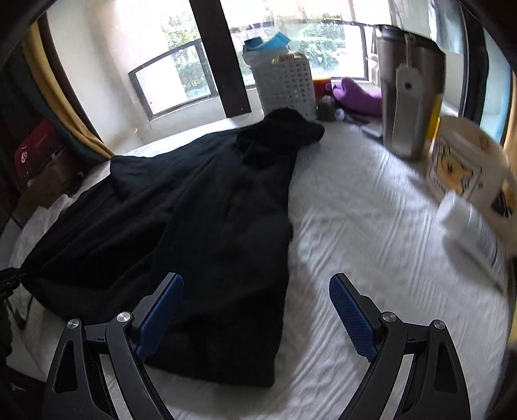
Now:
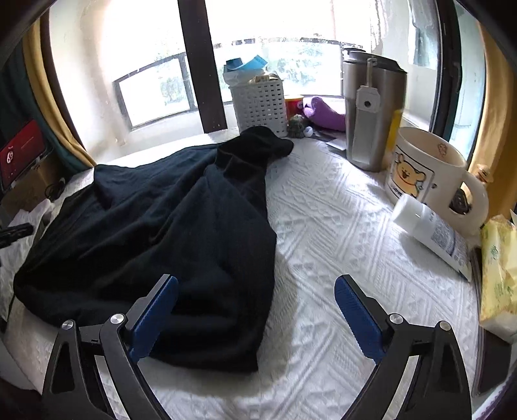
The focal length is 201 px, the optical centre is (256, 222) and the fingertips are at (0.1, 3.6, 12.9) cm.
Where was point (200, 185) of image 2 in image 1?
[217, 175]
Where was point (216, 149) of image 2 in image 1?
[239, 136]
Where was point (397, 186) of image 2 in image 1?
[441, 181]
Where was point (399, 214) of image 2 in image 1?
[446, 215]
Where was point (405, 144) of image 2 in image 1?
[451, 135]
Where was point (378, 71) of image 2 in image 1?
[416, 49]
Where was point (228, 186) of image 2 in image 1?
[247, 175]
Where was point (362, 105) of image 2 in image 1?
[402, 87]
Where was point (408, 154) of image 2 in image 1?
[455, 147]
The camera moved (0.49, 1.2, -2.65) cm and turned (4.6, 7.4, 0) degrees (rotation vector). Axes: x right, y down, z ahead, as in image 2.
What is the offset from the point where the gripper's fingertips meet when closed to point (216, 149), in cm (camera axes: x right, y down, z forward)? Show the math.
In image 1: (239, 136)
Lens distortion: small
Without the rotation = (239, 136) rotated by (-4.6, -7.4, 0) degrees = (213, 153)
Shift in y = 153 - 149 = 4 px, too small to triangulate
Depth by eye ≈ 31.8 cm
Right of the camera ≈ -6.8 cm
Down from the camera ≈ -12.3 cm
Offset = (right, down, depth) - fingertips = (-6.8, -12.3, 31.8) - (0.1, 3.6, 12.9) = (-6.9, -15.9, 18.9) cm
Would closing now pinch that exact spot? no
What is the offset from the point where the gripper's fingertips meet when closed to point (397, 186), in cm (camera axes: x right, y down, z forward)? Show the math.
In image 1: (441, 181)
Lens distortion: too large to triangulate
Depth by eye ≈ 18.1 cm
Right of the camera ≈ 15.8 cm
Down from the camera ≈ -4.0 cm
Offset = (right, down, depth) - fingertips = (15.8, -4.0, 18.1) - (0.1, 3.6, 12.9) = (15.7, -7.6, 5.2) cm
Would closing now pinch that exact spot? no
